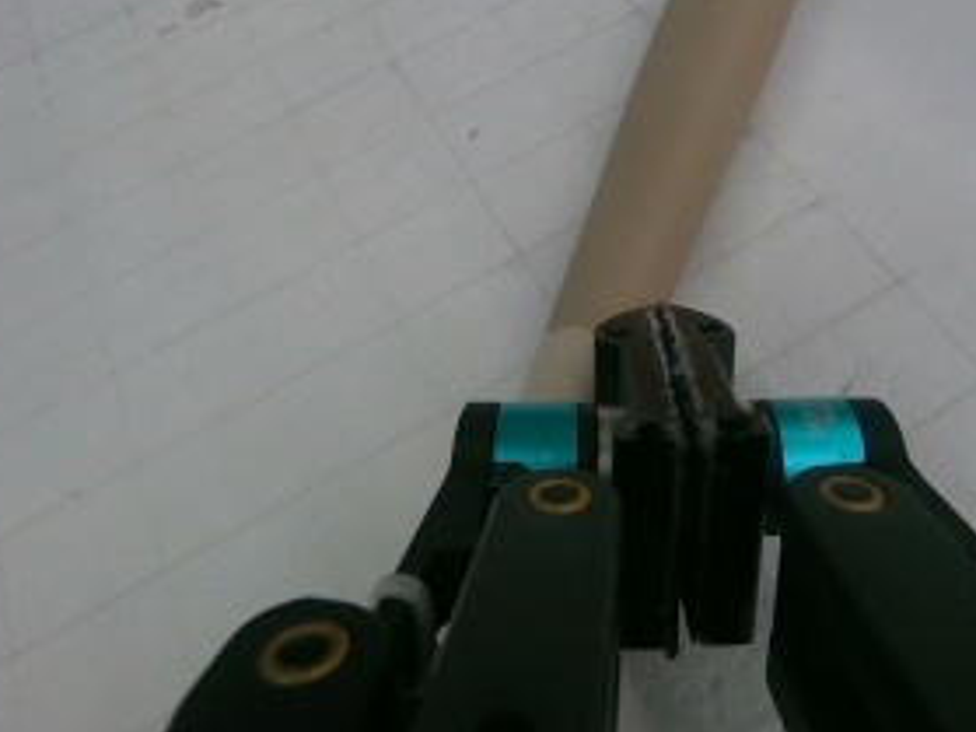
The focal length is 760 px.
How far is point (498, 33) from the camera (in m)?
0.16
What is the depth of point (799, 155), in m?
0.13
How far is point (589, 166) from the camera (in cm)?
13.8
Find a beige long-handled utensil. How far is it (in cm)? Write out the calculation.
Position in the image: (718, 33)
Opposite edges: (615, 140), (719, 182)
Size in the image = √((719 - 615)² + (182 - 140)²) = 112 px
Actual size ≈ 1.8 cm
Depth = focal length · actual size / size in the image = 760 · 1.8 / 112 = 12.2 cm
